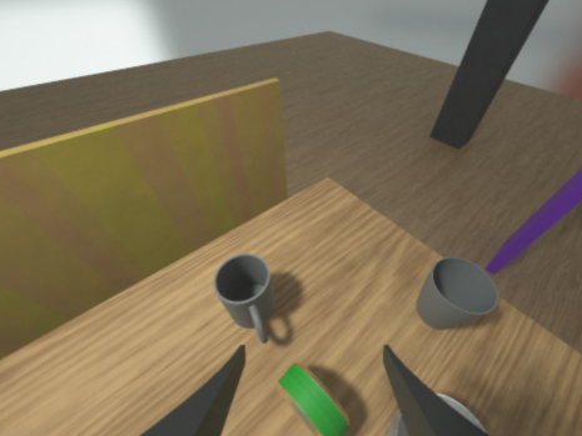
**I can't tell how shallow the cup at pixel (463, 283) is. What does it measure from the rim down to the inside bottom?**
about 90 millimetres

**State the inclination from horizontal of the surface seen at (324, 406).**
about 17°

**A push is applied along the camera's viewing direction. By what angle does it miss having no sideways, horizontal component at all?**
about 42°

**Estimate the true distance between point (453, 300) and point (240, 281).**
about 338 millimetres

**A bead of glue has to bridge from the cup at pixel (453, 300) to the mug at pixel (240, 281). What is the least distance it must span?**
about 214 millimetres

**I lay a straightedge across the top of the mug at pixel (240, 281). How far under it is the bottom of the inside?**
about 86 millimetres

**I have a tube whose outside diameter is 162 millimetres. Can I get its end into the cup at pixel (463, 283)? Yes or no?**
no

